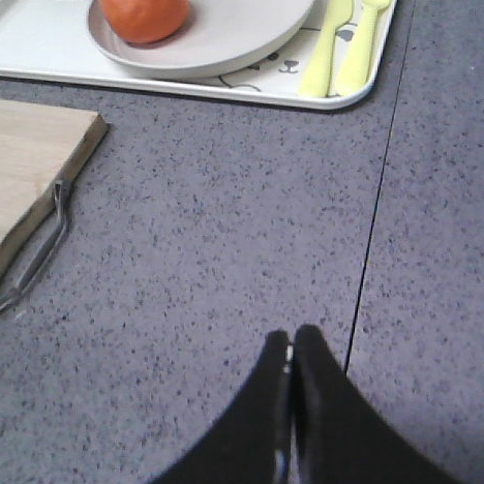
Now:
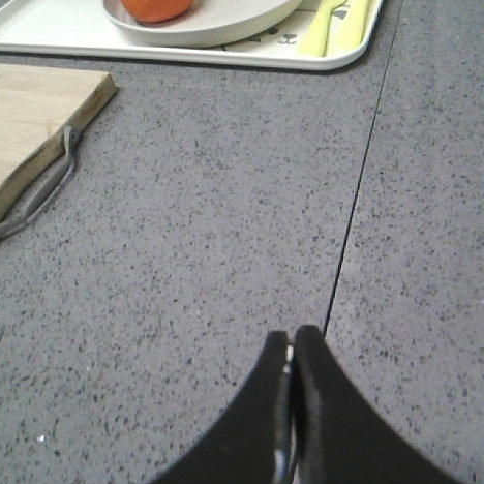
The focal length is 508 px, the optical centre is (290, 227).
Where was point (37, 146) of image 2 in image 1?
[27, 207]
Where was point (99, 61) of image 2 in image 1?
[87, 89]
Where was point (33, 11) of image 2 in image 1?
[15, 23]
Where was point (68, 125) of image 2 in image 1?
[58, 179]
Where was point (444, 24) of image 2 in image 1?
[456, 49]
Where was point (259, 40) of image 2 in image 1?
[258, 68]
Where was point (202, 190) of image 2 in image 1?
[202, 258]
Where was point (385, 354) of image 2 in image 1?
hidden
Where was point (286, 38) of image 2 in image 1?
[288, 66]
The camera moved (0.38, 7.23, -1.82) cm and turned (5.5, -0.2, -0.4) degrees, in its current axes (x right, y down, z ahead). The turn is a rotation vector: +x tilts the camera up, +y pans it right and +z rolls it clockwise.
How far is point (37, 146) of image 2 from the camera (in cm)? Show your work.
Same point in image 1: (27, 207)
Lens distortion: small
Without the rotation = (27, 207) rotated by (-5.5, 0.2, 0.4) degrees = (29, 254)
Parallax in y = 254 − 146 = 108 px
Pixels from centre = 254 − 227 = 27 px
Depth = (focal length × move down − pixels from centre × move ahead) / parallax = (508 × 7.23 − 27 × (-1.82)) / 108 = (3672.84 − (-49.14)) / 108 = 3721.98 / 108 = 34.5 cm
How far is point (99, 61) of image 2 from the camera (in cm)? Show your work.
Same point in image 1: (87, 89)
Lens distortion: small
Without the rotation = (87, 89) rotated by (-5.5, 0.2, 0.4) degrees = (94, 139)
Parallax in y = 139 − 61 = 78 px
Pixels from centre = 139 − 227 = -88 px
Depth = (focal length × move down − pixels from centre × move ahead) / parallax = (508 × 7.23 − (-88) × (-1.82)) / 78 = (3672.84 − 160.16) / 78 = 3512.68 / 78 = 45.0 cm
